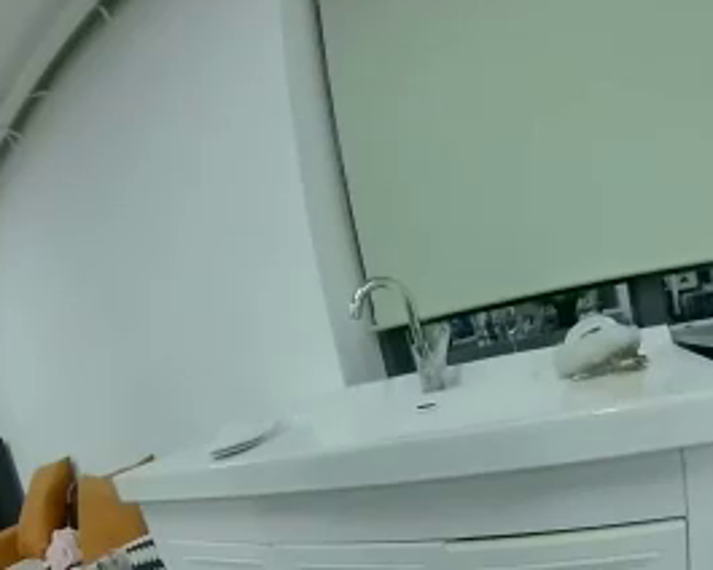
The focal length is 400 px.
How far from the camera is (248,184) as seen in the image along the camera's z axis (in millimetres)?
1284

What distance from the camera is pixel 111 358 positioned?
172.3 cm

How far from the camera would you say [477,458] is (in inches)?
14.57

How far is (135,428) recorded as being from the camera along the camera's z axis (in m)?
1.64

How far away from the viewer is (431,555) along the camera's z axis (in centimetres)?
43.2

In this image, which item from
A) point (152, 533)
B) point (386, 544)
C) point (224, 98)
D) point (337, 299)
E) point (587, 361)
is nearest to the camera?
point (386, 544)

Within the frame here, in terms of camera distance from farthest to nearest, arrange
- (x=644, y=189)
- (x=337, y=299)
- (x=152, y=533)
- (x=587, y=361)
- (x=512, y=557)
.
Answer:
1. (x=337, y=299)
2. (x=644, y=189)
3. (x=152, y=533)
4. (x=587, y=361)
5. (x=512, y=557)

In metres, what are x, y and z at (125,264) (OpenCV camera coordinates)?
(-0.911, -0.109, 1.649)

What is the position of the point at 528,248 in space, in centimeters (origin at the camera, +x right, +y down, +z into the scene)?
(44.1, -11.1, 102.4)

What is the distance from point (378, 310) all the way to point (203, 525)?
0.77m

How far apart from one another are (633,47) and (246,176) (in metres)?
1.14

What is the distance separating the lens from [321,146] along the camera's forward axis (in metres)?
1.30

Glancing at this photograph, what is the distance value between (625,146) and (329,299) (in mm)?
876

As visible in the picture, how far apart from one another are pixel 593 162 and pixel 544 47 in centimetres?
37.4

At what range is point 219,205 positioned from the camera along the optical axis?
1348 millimetres

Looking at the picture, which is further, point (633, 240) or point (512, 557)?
point (633, 240)

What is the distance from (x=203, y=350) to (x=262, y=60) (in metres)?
0.92

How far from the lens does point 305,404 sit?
1.09m

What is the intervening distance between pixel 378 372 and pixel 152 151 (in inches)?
46.56

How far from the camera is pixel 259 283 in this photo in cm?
124.0

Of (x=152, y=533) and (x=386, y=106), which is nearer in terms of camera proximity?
(x=152, y=533)

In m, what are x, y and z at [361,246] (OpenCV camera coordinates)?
(0.015, -0.118, 1.290)

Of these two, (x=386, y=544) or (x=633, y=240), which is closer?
(x=386, y=544)
